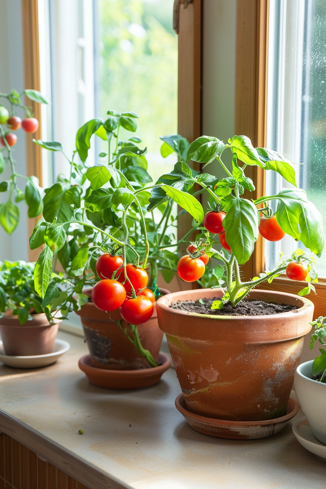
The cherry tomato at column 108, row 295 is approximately 4.4 cm in width.
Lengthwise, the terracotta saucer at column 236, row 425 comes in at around 14.8 cm.
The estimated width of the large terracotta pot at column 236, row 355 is 17.5 cm.
